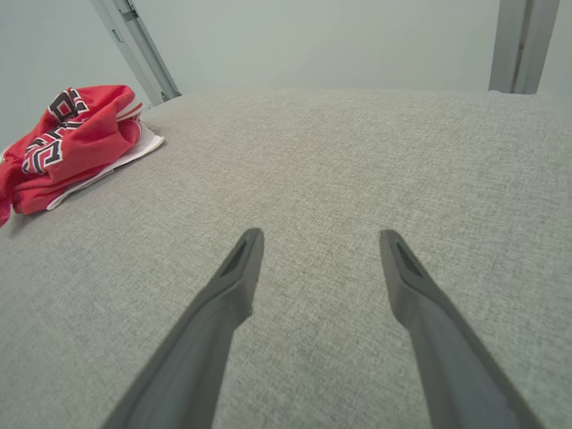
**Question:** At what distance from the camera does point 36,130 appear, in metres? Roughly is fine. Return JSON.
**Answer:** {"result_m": 0.33}

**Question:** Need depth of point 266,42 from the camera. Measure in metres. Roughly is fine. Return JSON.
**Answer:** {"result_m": 0.69}

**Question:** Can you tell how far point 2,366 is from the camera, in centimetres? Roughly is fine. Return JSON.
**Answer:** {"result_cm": 19}

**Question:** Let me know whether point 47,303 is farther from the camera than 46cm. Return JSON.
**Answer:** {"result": false}

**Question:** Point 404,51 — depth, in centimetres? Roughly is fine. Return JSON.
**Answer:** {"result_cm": 52}

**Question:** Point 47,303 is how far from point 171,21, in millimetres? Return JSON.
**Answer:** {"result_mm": 861}

